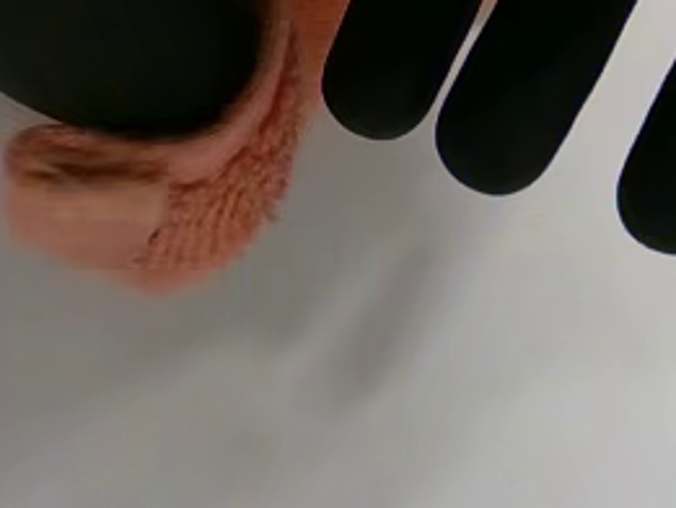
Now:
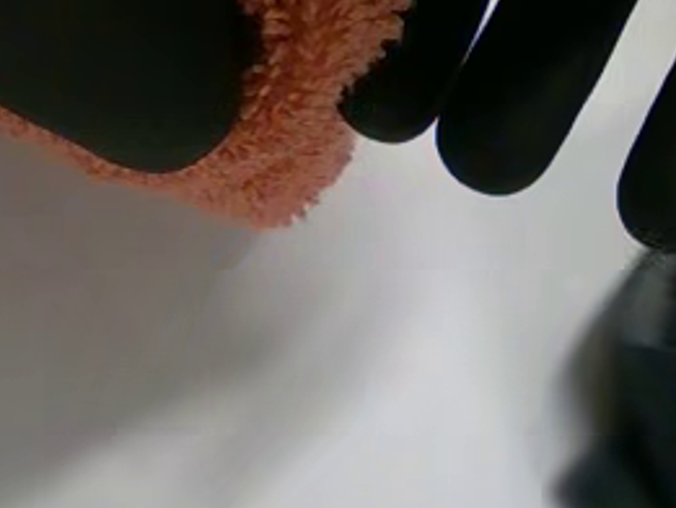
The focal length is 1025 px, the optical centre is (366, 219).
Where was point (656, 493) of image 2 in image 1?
out of view
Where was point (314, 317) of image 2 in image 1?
out of view
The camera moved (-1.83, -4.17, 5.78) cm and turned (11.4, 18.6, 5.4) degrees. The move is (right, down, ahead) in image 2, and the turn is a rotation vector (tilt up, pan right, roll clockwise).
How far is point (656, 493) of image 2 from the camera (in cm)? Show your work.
Same point in image 1: out of view, so can't triangulate
Depth by eye ≈ 26.5 cm
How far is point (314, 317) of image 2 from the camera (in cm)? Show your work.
Same point in image 1: out of view, so can't triangulate
Depth by eye ≈ 23.8 cm
